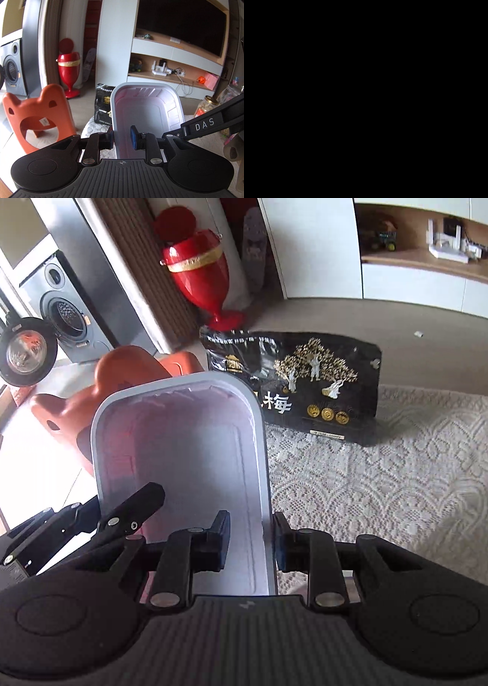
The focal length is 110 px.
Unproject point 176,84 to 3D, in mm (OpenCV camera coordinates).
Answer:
(850, -255, 1660)

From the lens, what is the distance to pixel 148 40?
1.352 m

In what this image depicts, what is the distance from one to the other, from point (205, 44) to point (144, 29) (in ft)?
3.702

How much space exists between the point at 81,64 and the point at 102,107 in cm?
128.7

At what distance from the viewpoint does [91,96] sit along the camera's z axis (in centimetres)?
146.9

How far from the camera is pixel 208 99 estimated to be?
0.470 metres

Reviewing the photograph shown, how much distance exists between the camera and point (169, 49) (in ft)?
4.573

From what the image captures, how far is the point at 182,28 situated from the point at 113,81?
1382 mm

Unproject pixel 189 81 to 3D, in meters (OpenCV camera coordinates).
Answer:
(1.216, -0.338, 1.776)

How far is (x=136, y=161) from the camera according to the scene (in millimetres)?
61

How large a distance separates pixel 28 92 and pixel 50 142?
3.404 ft

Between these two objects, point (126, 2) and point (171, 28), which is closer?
point (126, 2)

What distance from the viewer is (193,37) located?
137.0 centimetres

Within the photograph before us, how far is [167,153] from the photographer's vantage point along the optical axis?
0.261 feet

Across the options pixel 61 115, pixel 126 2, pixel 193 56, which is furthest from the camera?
pixel 193 56

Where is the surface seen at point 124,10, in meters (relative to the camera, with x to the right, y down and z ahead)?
(0.034, -1.162, 1.125)

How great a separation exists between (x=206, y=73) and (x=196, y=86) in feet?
1.636

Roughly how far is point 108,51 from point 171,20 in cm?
106.7

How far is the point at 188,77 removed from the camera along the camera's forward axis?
6.283 ft

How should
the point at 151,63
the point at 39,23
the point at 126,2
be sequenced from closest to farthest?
the point at 39,23
the point at 126,2
the point at 151,63

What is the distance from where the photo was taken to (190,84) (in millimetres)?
1692

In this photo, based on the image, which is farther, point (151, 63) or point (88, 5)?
point (151, 63)

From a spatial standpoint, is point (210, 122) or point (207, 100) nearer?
point (210, 122)
